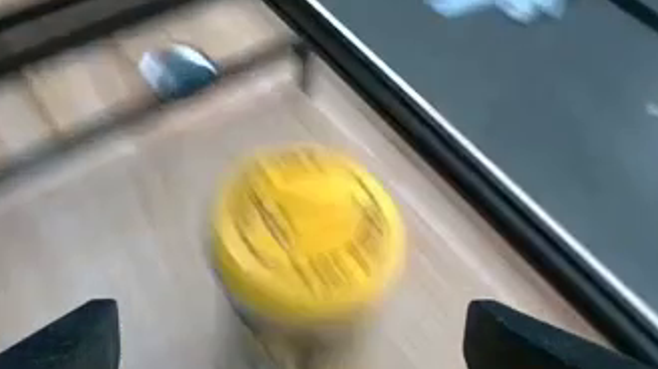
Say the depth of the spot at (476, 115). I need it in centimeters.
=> approximately 169.7 cm
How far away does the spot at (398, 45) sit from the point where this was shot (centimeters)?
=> approximately 183.9 cm
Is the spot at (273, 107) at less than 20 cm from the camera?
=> nope
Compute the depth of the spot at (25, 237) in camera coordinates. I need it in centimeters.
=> approximately 44.0 cm
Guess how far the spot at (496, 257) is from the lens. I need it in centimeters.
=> approximately 47.2 cm
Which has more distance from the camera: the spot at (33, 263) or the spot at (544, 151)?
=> the spot at (544, 151)
